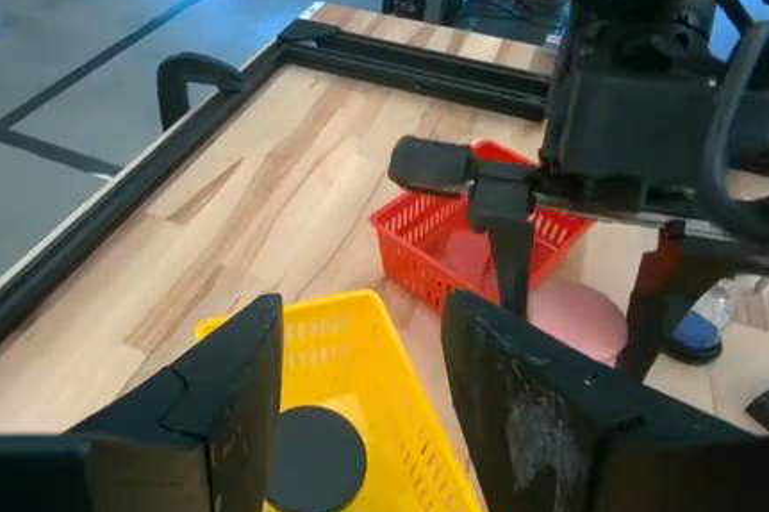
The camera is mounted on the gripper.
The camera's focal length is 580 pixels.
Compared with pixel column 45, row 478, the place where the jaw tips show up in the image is higher.
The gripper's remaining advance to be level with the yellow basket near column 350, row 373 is 22.0 cm.
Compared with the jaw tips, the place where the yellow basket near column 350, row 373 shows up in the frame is lower.
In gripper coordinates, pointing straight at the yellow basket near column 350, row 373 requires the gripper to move down.
